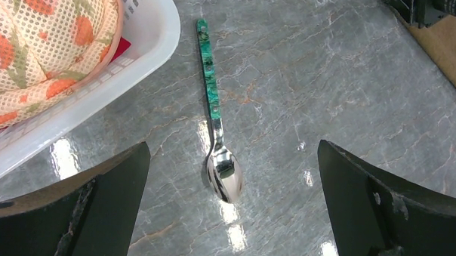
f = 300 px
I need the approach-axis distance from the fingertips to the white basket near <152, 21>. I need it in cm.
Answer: 12.8cm
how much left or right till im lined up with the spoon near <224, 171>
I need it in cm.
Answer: 1.1cm to the left
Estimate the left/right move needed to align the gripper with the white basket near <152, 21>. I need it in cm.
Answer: 6.6cm to the left
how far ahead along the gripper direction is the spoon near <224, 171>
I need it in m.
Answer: 0.079m
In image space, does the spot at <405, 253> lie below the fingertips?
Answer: yes
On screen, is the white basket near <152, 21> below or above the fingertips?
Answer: above
